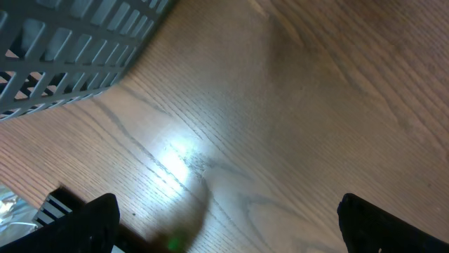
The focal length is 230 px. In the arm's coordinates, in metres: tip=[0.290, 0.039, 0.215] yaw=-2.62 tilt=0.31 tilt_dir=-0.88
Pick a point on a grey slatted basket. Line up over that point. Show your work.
Grey slatted basket: at (74, 41)
Where the gripper would land: (234, 126)
Offset right in the picture ≈ -0.117 m
Offset up in the picture ≈ 0.084 m
Picture right, in the arm's axes = (cos(yaw), sin(yaw)) = (cos(-2.62), sin(-2.62)) = (-0.867, -0.498)
Picture up, in the arm's axes = (-sin(yaw), cos(yaw)) = (0.498, -0.867)
Move = offset right × picture right + offset up × picture up = -0.117 × (-0.867, -0.498) + 0.084 × (0.498, -0.867) = (0.143, -0.015) m
New position = tip + move = (0.290, 0.039) + (0.143, -0.015) = (0.433, 0.024) m
Distance to move = √(0.143² + (-0.015)²) = 0.144 m
Lined up before moving (within 0.02 m)? 0.144 ≥ 0.02, so no
